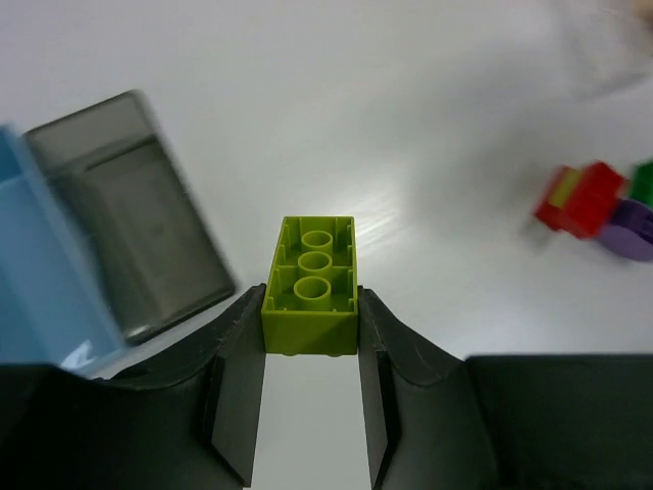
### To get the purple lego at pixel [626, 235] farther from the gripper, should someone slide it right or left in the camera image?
right

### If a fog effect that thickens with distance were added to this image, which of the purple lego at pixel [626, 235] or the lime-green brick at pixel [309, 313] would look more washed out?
the purple lego

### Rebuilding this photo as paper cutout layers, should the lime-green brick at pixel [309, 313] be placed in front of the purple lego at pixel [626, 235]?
yes

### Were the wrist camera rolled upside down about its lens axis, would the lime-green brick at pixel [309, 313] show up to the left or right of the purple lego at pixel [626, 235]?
right

